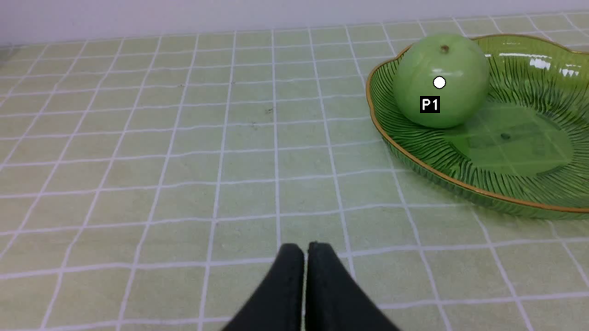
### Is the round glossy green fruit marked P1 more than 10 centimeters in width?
No.

